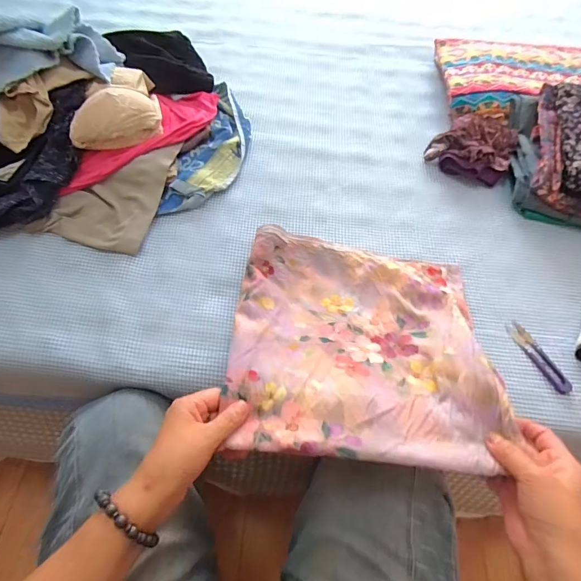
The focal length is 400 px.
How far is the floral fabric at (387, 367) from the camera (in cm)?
47.1
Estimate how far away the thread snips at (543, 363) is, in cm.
51.6
